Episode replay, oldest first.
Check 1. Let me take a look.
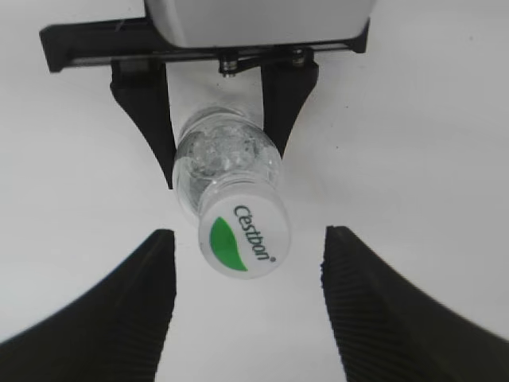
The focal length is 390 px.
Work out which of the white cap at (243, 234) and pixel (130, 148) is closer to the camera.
white cap at (243, 234)
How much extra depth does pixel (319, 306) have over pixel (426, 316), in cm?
26.7
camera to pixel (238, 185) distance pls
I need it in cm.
13.5
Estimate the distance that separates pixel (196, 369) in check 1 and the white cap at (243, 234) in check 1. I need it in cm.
25.5
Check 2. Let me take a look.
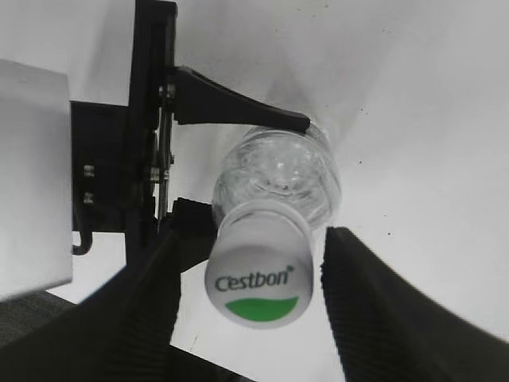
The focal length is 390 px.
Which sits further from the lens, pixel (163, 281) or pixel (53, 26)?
pixel (53, 26)
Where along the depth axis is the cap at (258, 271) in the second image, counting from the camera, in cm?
10.7
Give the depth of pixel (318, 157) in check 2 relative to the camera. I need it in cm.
17.7
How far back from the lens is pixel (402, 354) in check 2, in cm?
6.4
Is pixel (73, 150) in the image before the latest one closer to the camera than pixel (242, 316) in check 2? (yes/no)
No
